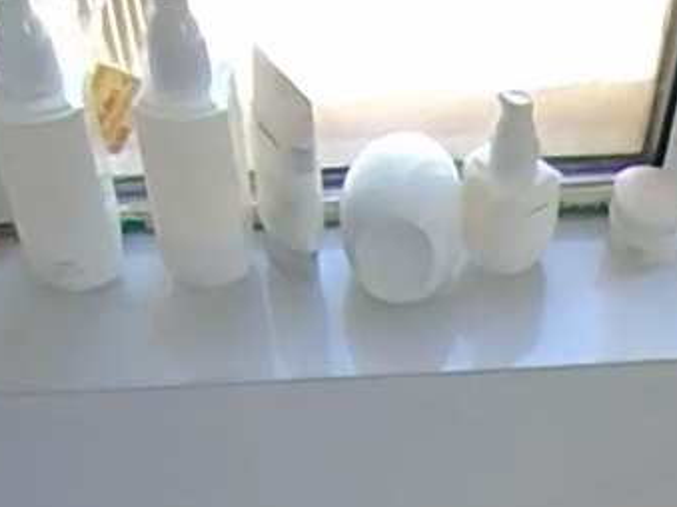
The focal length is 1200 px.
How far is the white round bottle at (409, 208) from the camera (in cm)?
56.0
